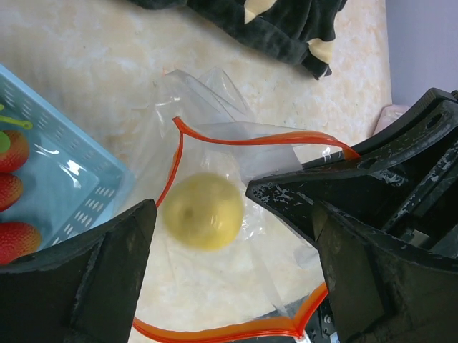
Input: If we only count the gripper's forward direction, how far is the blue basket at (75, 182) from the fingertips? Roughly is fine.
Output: 9 cm
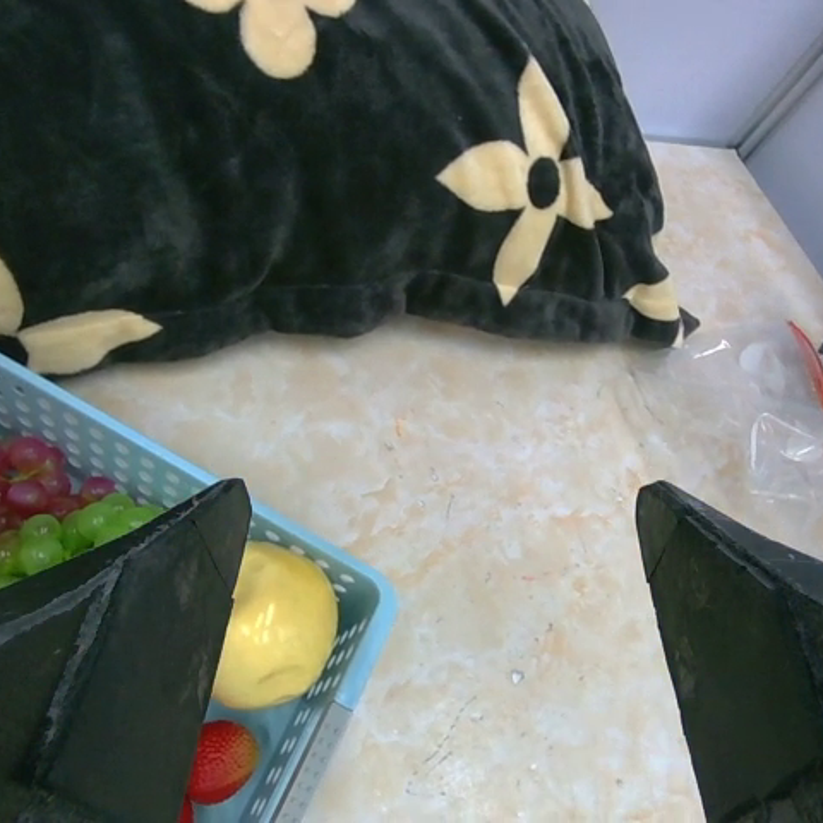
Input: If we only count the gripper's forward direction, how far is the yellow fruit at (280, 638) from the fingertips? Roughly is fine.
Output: 3 cm
